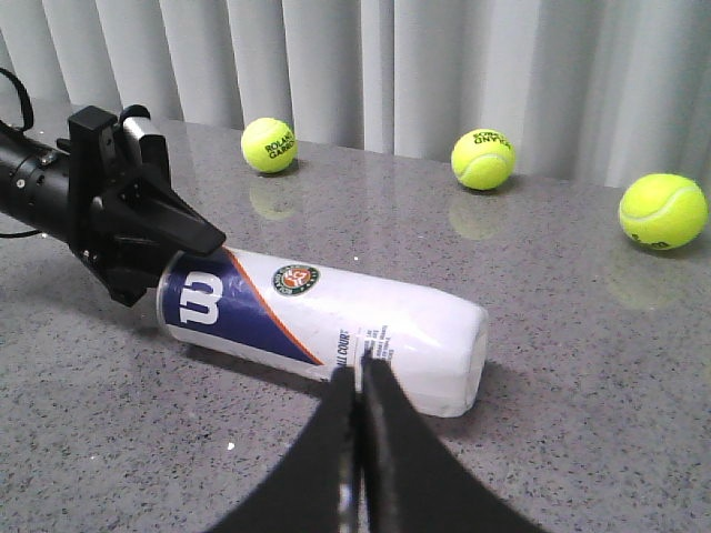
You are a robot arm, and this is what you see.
What distance separates the can @ (332, 317) from the camera?

I'd estimate 12.7 inches.

In this image, which is closer: the spot at (689, 319) or the spot at (303, 252)?

The spot at (689, 319) is in front.

Tell me if the spot at (271, 261) is beyond 30 inches from the camera. Write 1 for yes and 0 for no.

0

